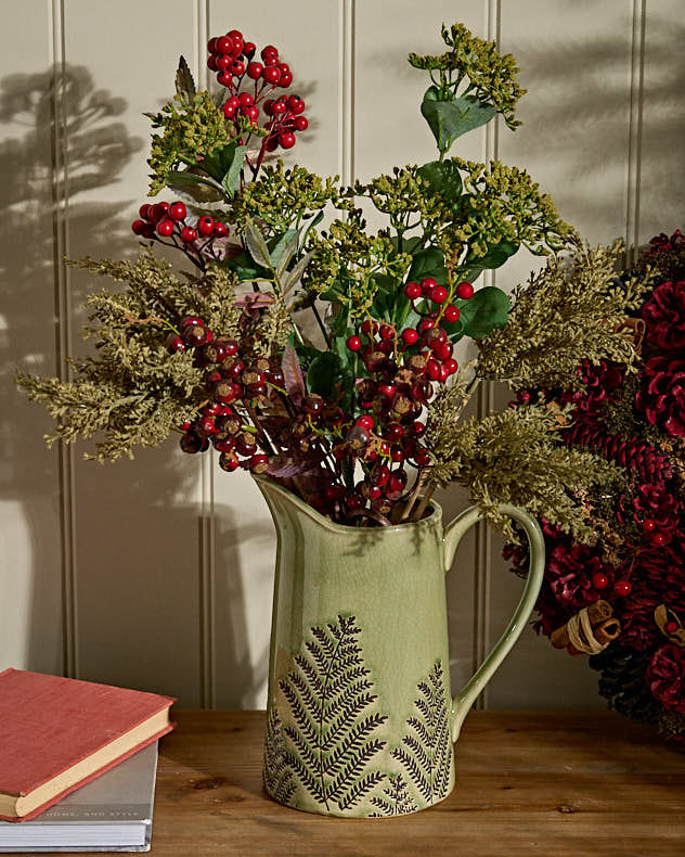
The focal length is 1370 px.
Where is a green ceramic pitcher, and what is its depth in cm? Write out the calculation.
Location: (367, 660)
Endpoints: (348, 816), (387, 529)
Size in the image = sqrt((387 - 348)^2 + (816 - 529)^2) = 290 px
True size ≈ 21.5 cm
Distance = focal length * true size / size in the image = 1370 * 21.5 / 290 = 101.6 cm
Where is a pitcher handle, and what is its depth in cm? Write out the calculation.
Location: (519, 612)
Endpoints: (454, 740), (515, 506)
Size in the image = sqrt((515 - 454)^2 + (740 - 506)^2) = 242 px
True size ≈ 19.0 cm
Distance = focal length * true size / size in the image = 1370 * 19.0 / 242 = 107.6 cm
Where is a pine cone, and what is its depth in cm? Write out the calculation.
Location: (621, 451)
Endpoints: (569, 429), (672, 473)
Size in the image = sqrt((672 - 569)^2 + (473 - 429)^2) = 112 px
True size ≈ 9.2 cm
Distance = focal length * true size / size in the image = 1370 * 9.2 / 112 = 112.5 cm
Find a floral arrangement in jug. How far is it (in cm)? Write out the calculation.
Location: (344, 306)
Endpoints: (70, 263), (630, 358)
Size in the image = sqrt((630 - 70)^2 + (358 - 263)^2) = 568 px
True size ≈ 41.5 cm
Distance = focal length * true size / size in the image = 1370 * 41.5 / 568 = 100.1 cm
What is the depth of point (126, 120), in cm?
122.1
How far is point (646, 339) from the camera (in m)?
1.126
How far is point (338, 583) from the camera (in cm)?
100.6
